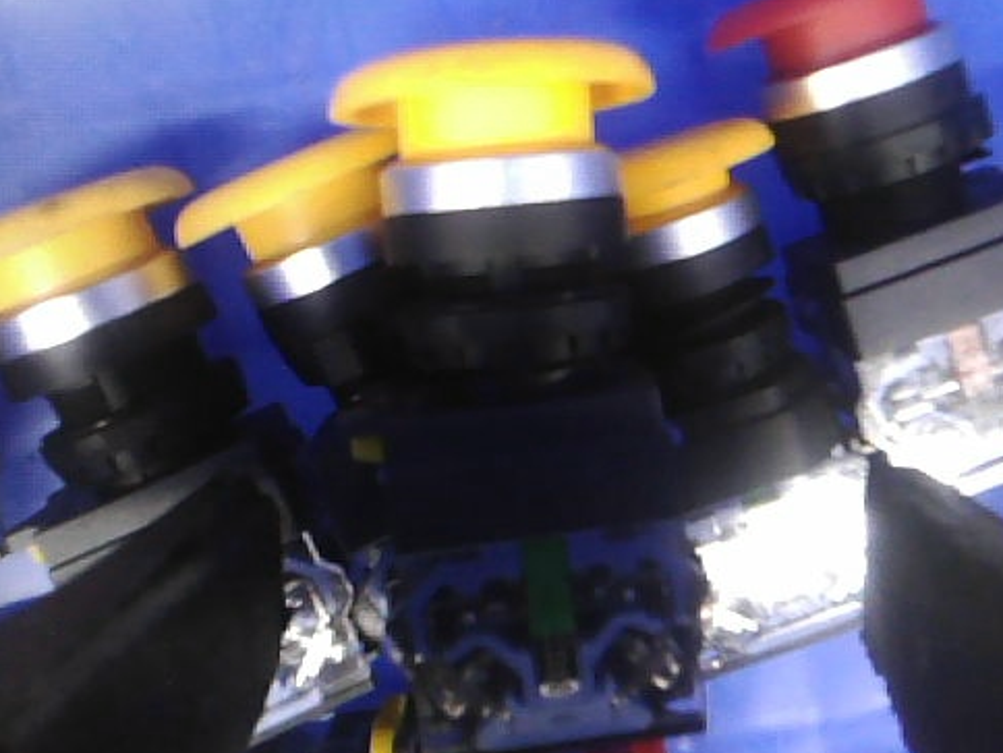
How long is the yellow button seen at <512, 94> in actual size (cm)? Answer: 3.7 cm
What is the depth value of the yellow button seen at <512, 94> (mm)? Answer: 112 mm
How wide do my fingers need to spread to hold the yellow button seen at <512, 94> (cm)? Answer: 1.2 cm
